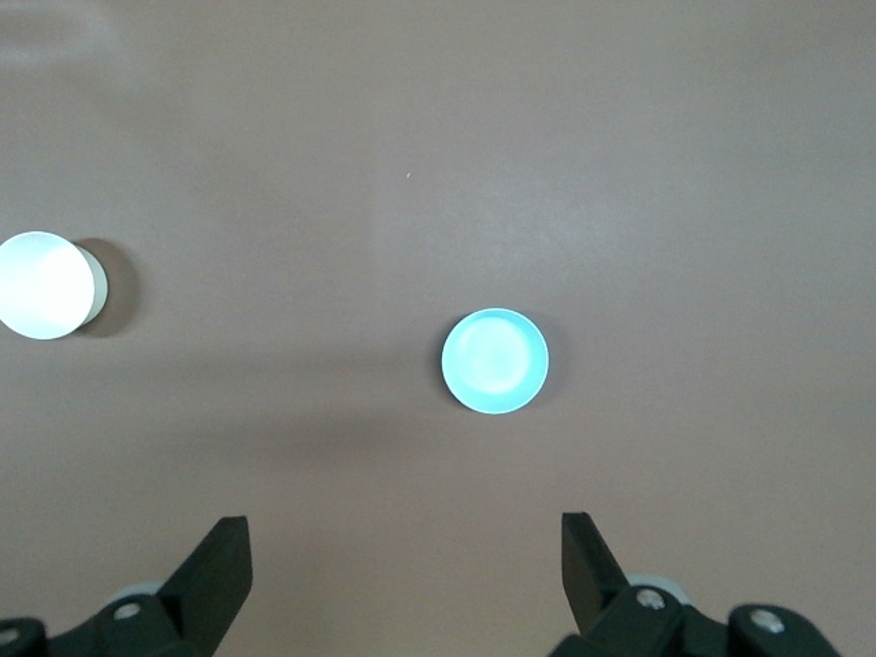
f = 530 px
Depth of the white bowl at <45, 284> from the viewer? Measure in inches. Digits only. 24.0
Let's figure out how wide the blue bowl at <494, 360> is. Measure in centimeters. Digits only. 12.5
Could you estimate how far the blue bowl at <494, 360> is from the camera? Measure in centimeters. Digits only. 63.5
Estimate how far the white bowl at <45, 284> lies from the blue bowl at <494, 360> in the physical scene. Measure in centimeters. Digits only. 53.2
